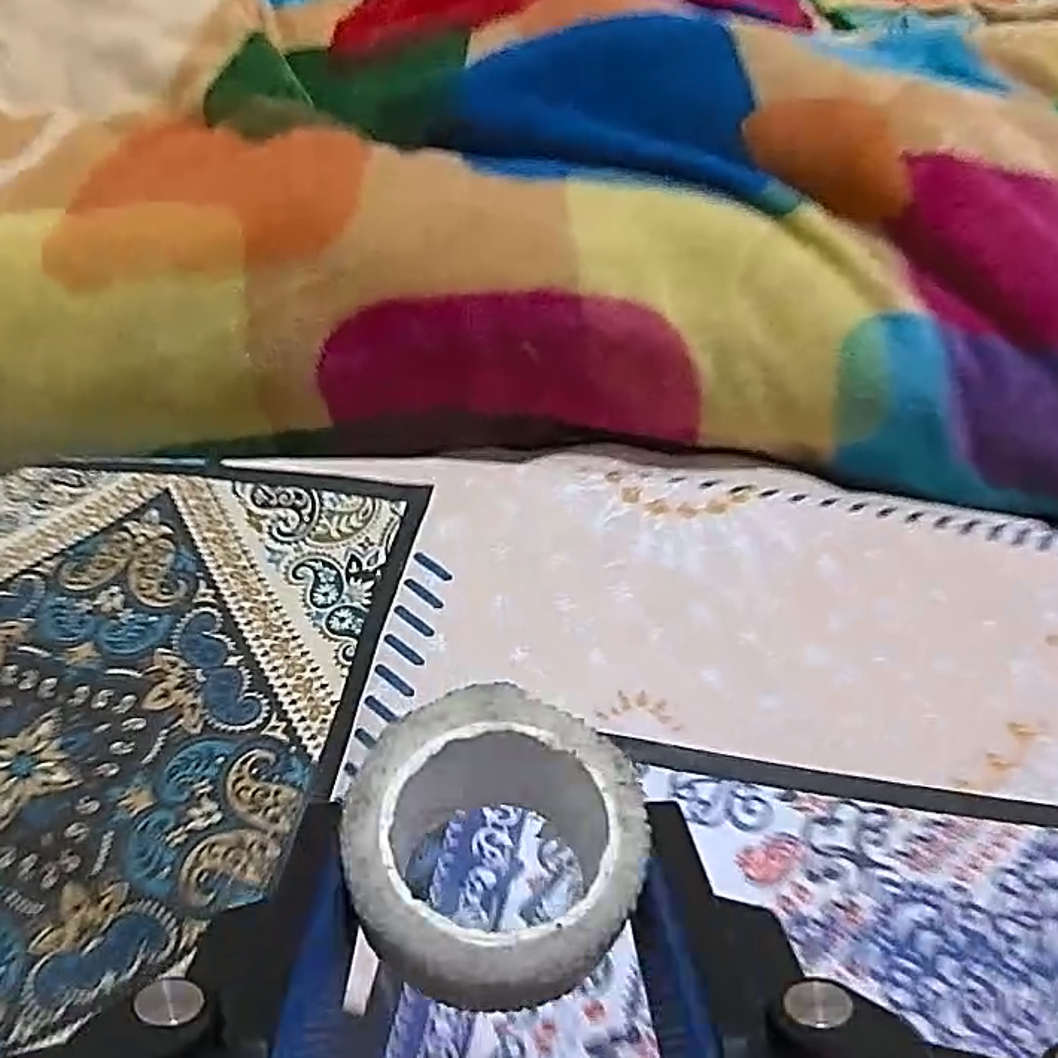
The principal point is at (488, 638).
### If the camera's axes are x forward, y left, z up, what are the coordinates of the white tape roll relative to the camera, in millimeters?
(112, 3, -18)

